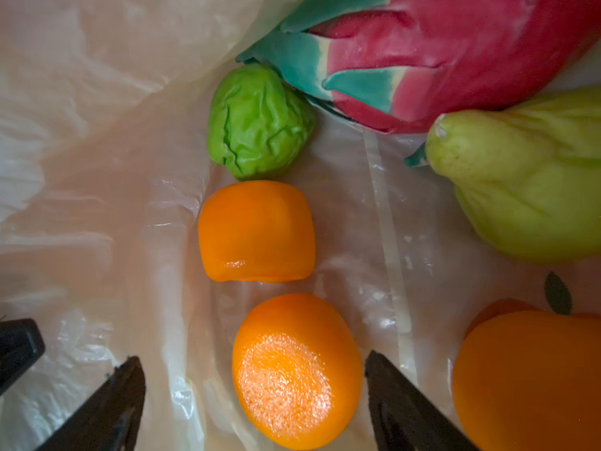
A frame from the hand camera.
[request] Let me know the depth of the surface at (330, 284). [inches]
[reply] About 7.7in.
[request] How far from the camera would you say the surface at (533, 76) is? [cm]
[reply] Somewhere near 12.5cm.
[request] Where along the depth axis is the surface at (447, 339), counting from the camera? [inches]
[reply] Its depth is about 6.8in.
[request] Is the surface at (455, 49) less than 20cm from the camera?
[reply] Yep
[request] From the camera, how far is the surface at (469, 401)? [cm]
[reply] Approximately 13.8cm.
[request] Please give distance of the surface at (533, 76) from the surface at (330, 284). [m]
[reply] The distance is about 0.139m.
